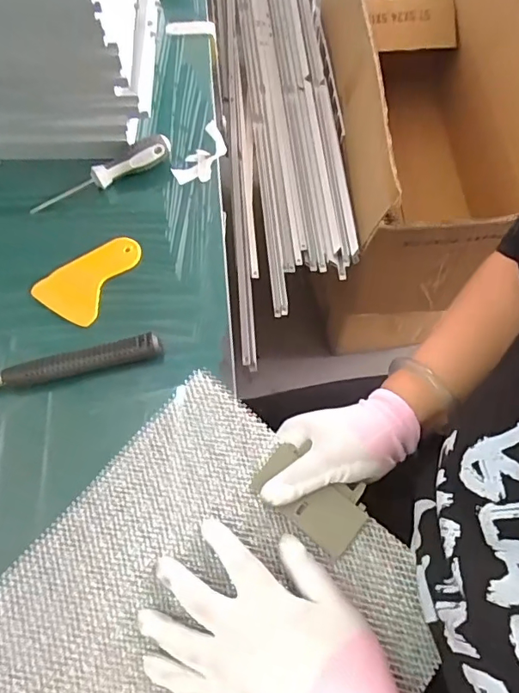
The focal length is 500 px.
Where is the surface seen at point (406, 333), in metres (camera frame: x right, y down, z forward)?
(0.349, -0.032, 1.193)

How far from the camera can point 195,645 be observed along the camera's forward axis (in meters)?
0.330

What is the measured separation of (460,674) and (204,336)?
752mm

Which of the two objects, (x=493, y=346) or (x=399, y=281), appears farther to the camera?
(x=399, y=281)

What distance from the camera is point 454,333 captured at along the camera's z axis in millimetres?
417

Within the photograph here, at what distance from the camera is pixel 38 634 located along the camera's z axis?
1.169ft

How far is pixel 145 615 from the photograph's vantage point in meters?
0.350

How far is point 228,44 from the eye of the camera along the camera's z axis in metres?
0.876

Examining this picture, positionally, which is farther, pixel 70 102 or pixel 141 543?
pixel 70 102

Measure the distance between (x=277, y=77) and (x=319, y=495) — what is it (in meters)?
0.698

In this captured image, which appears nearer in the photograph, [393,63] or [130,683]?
[130,683]

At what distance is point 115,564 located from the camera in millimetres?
378

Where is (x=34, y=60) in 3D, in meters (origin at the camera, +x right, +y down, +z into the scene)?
(-0.200, -0.254, 0.446)

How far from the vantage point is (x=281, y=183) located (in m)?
0.749

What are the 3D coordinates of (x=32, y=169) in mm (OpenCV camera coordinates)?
(-256, -199, 565)

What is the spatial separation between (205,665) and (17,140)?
517 mm

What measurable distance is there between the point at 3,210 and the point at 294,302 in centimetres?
68.5

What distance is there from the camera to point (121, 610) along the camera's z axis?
0.364 meters

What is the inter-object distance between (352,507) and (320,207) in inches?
18.61

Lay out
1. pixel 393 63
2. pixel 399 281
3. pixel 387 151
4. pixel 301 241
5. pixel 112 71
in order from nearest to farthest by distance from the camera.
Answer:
1. pixel 112 71
2. pixel 387 151
3. pixel 301 241
4. pixel 399 281
5. pixel 393 63

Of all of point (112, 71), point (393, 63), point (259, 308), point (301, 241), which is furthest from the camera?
point (259, 308)

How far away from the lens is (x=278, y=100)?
2.656 ft

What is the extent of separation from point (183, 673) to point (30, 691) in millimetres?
109
